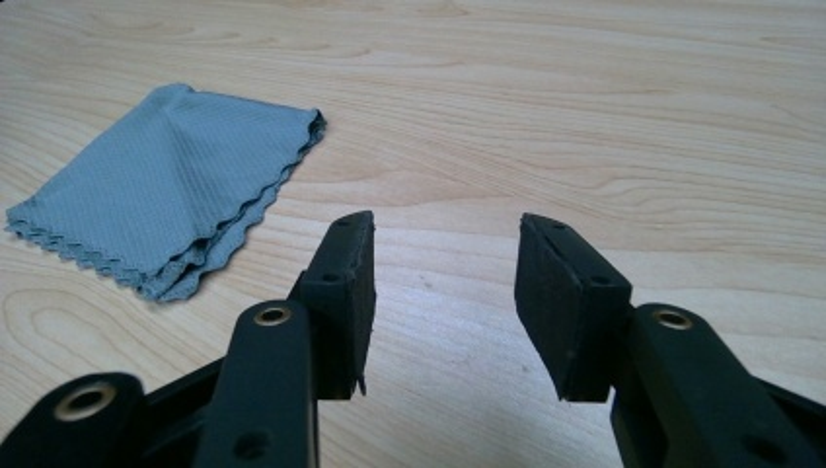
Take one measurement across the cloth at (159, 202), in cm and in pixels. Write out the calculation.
True size: about 12.4 cm
Edge pixels: (83, 266), (278, 105)
Size in the image = sqrt((278 - 83)^2 + (266 - 105)^2) = 253 px
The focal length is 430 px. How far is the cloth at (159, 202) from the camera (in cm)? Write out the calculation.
Distance = focal length * true size / size in the image = 430 * 12.4 / 253 = 21.1 cm
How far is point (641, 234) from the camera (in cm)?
16.4
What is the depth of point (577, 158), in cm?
19.3
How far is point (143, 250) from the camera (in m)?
0.189
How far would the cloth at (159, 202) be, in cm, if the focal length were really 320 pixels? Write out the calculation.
Distance = focal length * true size / size in the image = 320 * 12.4 / 253 = 15.7 cm
